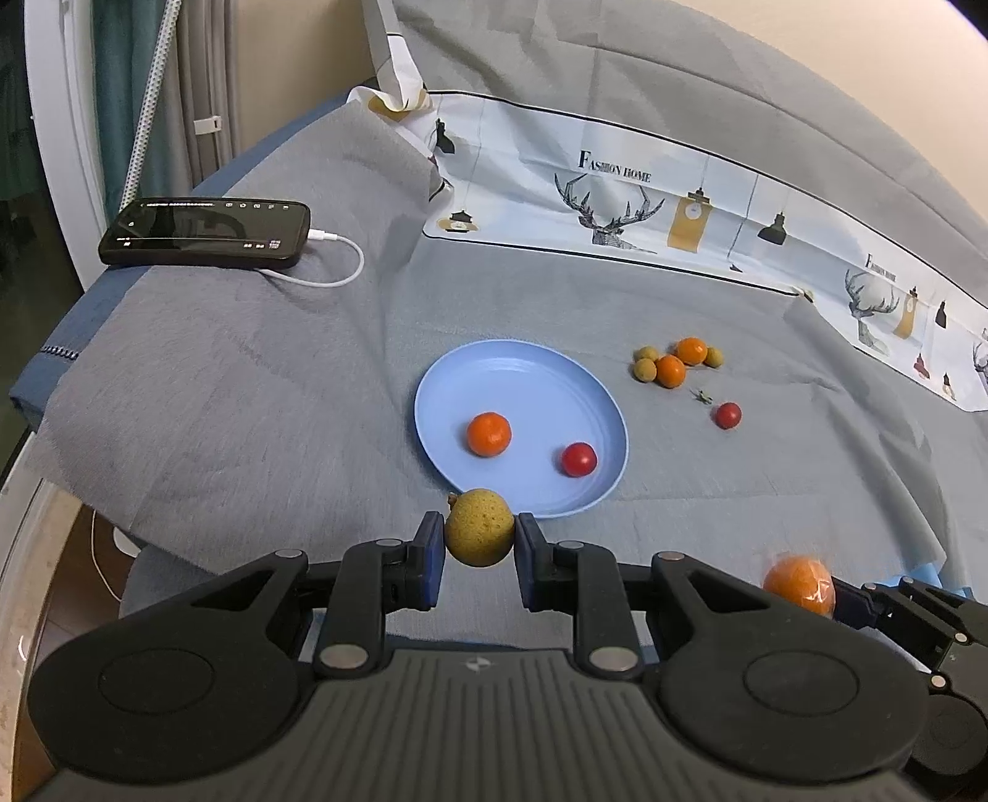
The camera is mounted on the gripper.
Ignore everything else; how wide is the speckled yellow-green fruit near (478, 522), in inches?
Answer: 0.8 in
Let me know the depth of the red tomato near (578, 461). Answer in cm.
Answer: 39.2 cm
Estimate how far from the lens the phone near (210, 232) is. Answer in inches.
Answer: 10.6 in
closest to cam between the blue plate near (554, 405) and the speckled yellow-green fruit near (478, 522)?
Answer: the speckled yellow-green fruit
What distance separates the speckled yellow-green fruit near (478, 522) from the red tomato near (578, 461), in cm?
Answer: 27.3 cm
